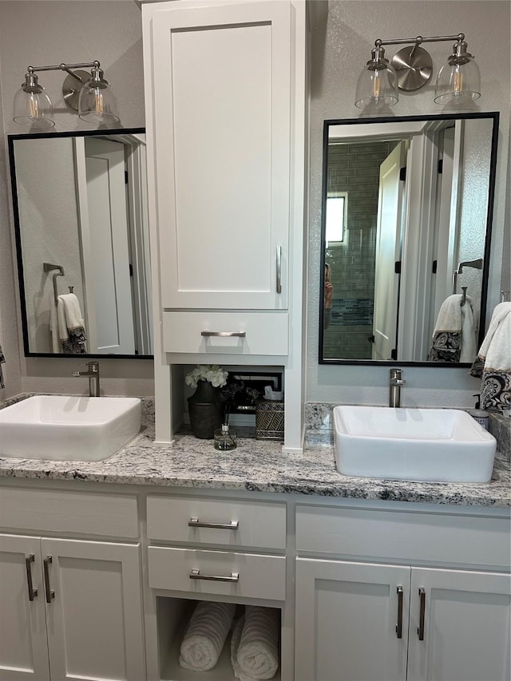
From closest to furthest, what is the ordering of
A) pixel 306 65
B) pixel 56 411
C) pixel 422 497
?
pixel 422 497
pixel 306 65
pixel 56 411

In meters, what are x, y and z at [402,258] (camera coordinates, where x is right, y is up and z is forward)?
(0.56, 0.31, 1.66)

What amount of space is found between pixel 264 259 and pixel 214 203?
0.82 feet

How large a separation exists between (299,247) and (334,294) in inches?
13.3

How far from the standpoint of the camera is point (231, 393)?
1.76 m

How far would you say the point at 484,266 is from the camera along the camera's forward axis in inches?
63.6

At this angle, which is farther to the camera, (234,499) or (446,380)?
(446,380)

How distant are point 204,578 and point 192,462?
1.16 feet

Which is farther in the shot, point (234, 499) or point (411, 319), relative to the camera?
point (411, 319)

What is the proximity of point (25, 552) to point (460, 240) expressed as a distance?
187 centimetres

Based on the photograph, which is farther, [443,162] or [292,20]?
[443,162]

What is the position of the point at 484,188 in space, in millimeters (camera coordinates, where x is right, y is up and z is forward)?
(827, 551, 1592)

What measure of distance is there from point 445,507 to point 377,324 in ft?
2.31

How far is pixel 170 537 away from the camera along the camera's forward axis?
1390 millimetres

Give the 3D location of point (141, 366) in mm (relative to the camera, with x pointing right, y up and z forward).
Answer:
(-485, -109, 1876)

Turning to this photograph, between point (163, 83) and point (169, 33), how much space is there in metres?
0.15

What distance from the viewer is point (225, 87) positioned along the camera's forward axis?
4.62 ft

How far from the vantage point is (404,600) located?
4.26 feet

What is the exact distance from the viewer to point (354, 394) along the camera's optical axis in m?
1.75

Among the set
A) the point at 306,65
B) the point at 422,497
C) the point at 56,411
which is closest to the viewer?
the point at 422,497

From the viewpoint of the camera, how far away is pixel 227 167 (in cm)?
144

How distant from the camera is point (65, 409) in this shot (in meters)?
1.82

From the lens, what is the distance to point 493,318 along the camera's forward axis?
149 cm
